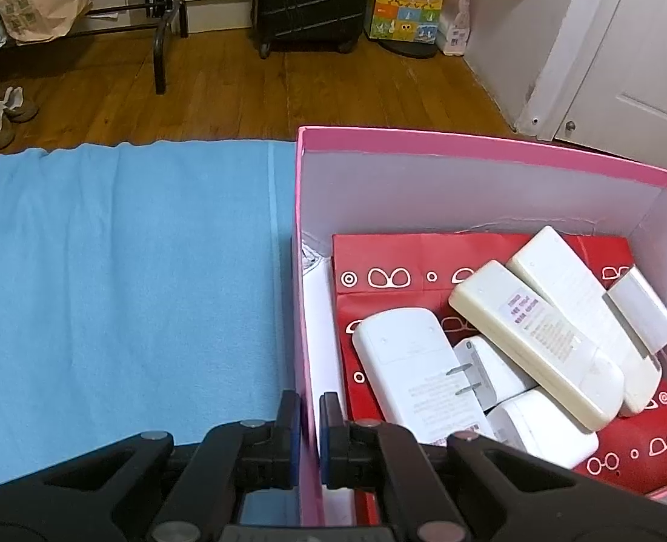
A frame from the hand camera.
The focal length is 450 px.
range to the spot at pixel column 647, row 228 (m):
0.277
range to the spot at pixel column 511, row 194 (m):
0.257
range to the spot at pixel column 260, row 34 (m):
1.282
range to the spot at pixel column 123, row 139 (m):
1.020
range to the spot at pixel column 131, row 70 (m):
1.213
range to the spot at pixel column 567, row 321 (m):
0.245
